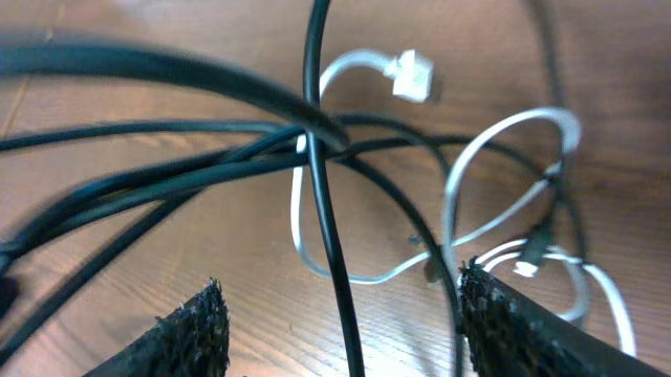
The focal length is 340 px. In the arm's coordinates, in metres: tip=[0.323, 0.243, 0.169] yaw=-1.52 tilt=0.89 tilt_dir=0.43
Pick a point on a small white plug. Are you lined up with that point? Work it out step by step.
Small white plug: pixel (409, 90)
Spot straight below the gripper: (433, 318)
Offset right in the image: about -0.001 m
Offset up in the image: about 0.184 m
Image right, in the arm's axes = (cos(yaw), sin(yaw)) = (cos(-1.52), sin(-1.52)) = (0.051, -0.999)
Image up, in the arm's axes = (-sin(yaw), cos(yaw)) = (0.999, 0.051)
Move = offset right * image right + offset up * image up = -0.001 * (0.051, -0.999) + 0.184 * (0.999, 0.051) = (0.184, 0.010) m
Target = tip + move = (0.323, 0.243) + (0.184, 0.010) = (0.507, 0.253) m
Length of the move = sqrt(0.184^2 + 0.010^2) = 0.184 m
Lined up (within 0.02 m)? 0.184 >= 0.02, so no
